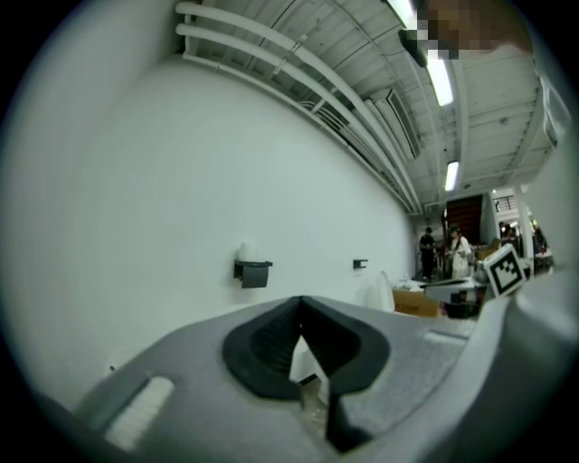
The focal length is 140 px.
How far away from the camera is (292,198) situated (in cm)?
109.1

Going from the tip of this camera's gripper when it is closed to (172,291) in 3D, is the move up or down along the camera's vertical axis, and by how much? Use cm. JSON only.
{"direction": "down", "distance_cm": 26.9}

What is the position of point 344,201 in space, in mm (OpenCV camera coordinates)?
(600, -336, 1538)

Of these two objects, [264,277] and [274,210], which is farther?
[274,210]

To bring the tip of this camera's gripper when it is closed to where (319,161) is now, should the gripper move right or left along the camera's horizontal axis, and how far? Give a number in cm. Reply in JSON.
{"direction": "right", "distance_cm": 27.8}

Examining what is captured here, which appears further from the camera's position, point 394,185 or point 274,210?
point 394,185

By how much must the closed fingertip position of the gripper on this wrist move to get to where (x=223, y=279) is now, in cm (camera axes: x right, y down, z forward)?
(-41.2, 23.7, 59.6)

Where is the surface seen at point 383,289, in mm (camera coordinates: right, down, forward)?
(1134, 765, 1460)

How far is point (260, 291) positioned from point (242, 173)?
80.6 centimetres

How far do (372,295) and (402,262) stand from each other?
1.94 m

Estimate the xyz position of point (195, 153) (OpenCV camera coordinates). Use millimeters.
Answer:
(-612, -480, 682)

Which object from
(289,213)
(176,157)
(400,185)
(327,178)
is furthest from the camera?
(400,185)

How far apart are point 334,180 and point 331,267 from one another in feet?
3.15

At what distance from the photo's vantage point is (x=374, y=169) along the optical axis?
7.419ft

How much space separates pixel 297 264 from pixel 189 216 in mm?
797

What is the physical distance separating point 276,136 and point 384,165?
207.4cm

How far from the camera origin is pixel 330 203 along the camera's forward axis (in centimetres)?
138.1

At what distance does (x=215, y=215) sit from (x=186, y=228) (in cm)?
17.7

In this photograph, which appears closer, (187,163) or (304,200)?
(187,163)

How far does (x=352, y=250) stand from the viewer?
1517 mm

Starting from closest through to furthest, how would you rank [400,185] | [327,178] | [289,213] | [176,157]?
[176,157]
[289,213]
[327,178]
[400,185]

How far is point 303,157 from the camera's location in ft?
4.05

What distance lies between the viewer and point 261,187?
3.081 ft

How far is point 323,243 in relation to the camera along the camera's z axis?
48.72 inches

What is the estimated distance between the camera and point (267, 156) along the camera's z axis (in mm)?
999

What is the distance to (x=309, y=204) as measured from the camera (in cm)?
119.6

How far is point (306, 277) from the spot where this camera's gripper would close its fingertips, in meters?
1.03
